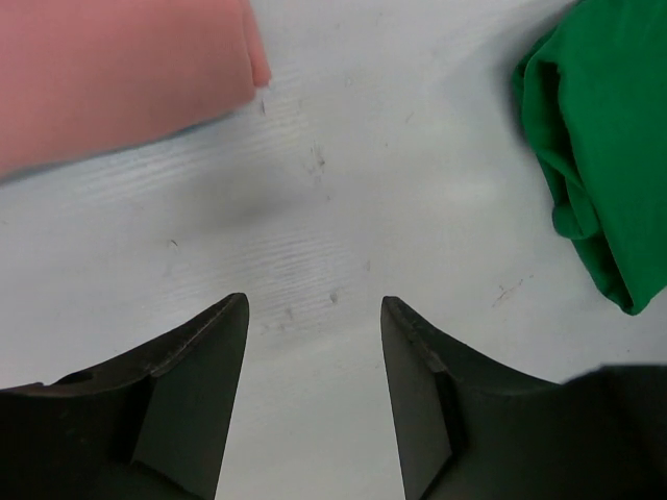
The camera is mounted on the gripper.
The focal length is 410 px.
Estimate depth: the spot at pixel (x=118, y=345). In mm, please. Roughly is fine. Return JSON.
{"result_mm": 237}
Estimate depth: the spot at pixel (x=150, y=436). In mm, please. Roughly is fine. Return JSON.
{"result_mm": 71}
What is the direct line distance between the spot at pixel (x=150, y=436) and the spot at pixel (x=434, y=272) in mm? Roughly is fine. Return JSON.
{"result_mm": 233}
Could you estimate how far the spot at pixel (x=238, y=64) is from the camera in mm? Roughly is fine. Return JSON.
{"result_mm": 154}
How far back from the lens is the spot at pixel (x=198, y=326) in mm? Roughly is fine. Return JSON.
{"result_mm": 109}
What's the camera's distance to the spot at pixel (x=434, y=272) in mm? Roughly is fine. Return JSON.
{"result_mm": 278}
